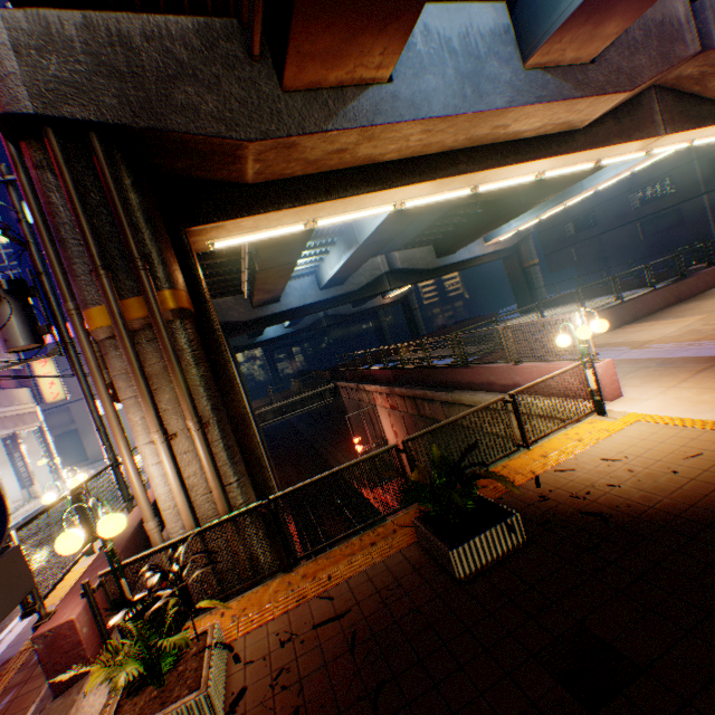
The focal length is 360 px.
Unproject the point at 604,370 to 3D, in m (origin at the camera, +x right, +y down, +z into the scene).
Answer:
(5.63, 0.29, 8.14)

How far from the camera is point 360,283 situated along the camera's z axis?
29.8m

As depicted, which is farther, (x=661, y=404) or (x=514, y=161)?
(x=514, y=161)

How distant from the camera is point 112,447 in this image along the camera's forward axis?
9.18 metres

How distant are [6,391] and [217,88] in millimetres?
25578

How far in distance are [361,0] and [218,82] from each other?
2.52 metres

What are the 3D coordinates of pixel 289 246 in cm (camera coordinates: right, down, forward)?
(-284, -467, 1501)

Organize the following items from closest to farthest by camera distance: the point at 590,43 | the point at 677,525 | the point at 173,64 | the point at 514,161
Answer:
the point at 677,525, the point at 173,64, the point at 590,43, the point at 514,161

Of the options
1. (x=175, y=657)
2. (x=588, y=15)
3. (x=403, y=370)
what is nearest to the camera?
(x=175, y=657)

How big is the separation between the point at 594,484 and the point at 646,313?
15041 mm

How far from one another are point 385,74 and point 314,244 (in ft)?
50.1

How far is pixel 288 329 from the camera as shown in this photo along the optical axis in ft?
176

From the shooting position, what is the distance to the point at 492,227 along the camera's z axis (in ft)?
84.9

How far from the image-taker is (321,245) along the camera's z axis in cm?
2162

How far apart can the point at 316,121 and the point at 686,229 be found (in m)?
40.5

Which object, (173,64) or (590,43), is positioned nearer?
(173,64)

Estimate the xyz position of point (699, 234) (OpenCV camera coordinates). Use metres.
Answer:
(30.04, -10.83, 31.36)

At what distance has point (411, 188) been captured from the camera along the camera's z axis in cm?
862

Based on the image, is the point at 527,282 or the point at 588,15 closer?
the point at 588,15

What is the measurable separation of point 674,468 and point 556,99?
7913mm

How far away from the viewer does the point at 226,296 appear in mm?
28156

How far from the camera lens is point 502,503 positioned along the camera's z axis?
18.5ft

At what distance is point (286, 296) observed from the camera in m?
27.9
